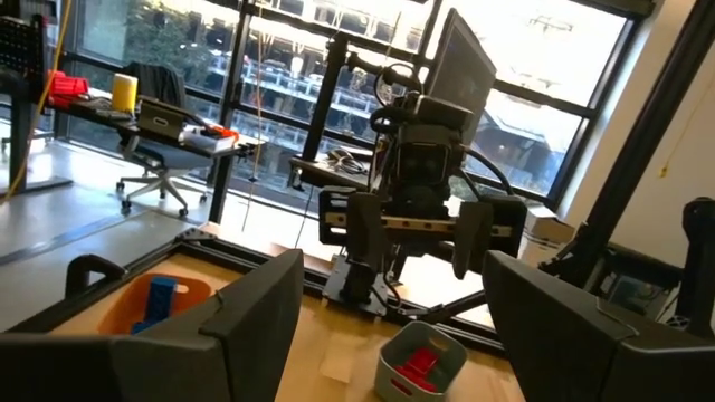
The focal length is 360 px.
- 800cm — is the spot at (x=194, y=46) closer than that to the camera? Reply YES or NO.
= YES
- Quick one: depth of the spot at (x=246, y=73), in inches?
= 137.0
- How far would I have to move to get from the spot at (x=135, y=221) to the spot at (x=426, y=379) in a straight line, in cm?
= 274.9
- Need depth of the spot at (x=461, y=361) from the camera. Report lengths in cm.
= 57.3
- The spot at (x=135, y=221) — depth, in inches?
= 104.6
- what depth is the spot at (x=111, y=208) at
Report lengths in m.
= 2.756
